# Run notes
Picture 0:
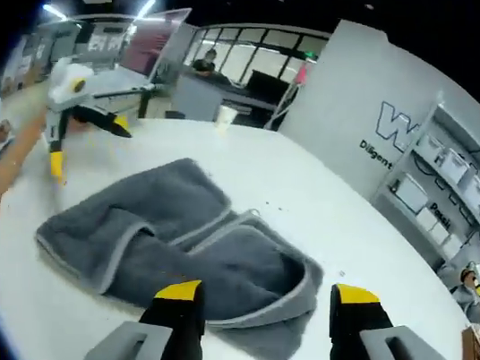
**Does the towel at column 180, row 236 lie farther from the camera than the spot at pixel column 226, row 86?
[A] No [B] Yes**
A

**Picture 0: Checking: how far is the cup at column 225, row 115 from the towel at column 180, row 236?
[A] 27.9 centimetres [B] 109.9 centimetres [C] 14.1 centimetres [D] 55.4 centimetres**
D

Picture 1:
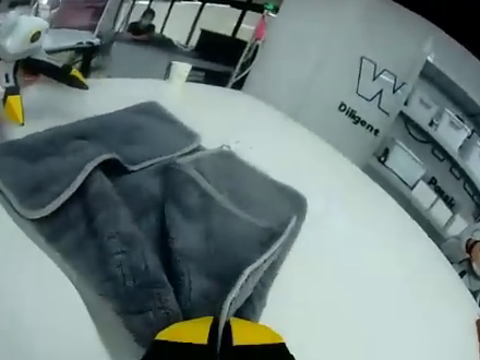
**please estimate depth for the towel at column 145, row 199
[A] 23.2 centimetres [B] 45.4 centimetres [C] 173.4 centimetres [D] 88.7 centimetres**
A

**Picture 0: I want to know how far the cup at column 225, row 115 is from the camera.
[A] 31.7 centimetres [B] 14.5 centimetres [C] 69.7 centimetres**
C

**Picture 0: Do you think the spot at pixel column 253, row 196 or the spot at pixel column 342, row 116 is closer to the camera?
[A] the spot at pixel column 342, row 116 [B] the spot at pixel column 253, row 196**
B

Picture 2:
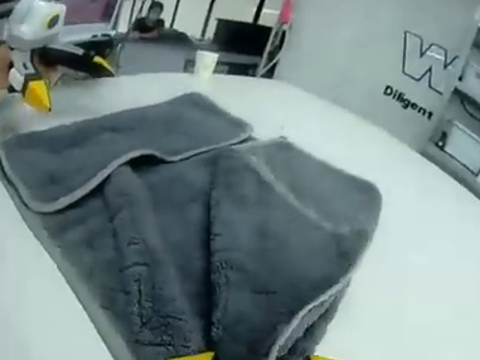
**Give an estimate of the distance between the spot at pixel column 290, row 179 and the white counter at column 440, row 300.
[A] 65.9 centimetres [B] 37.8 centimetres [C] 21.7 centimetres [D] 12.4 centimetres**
C

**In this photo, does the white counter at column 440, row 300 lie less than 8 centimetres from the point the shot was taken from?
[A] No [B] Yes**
A

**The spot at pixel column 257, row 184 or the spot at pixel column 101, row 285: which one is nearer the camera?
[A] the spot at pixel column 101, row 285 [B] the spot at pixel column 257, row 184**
A

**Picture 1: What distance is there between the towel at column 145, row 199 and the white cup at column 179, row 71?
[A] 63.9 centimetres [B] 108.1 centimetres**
A

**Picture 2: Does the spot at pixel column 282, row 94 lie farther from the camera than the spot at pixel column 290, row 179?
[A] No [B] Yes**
B

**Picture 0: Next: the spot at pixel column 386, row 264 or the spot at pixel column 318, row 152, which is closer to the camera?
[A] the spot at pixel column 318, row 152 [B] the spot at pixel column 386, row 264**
B

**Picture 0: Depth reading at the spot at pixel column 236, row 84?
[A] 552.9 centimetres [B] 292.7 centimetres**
B

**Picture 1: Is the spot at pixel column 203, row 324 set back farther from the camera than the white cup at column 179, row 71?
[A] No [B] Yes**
A

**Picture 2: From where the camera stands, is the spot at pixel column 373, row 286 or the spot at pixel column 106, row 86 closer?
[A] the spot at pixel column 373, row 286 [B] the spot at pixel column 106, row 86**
A

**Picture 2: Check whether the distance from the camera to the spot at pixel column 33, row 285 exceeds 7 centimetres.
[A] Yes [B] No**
A

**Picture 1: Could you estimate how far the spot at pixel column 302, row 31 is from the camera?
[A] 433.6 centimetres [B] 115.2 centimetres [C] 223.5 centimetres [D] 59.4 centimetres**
C

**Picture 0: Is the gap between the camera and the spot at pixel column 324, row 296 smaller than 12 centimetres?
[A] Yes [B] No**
B

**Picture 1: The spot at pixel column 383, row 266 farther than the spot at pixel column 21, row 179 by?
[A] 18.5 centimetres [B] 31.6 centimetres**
A

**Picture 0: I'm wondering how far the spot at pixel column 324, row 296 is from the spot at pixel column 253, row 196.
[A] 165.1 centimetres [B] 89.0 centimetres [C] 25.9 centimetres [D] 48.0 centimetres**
C

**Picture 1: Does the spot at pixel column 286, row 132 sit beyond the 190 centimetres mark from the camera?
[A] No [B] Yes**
A

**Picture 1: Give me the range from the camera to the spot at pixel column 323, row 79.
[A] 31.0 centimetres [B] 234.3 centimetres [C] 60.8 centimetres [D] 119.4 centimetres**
B

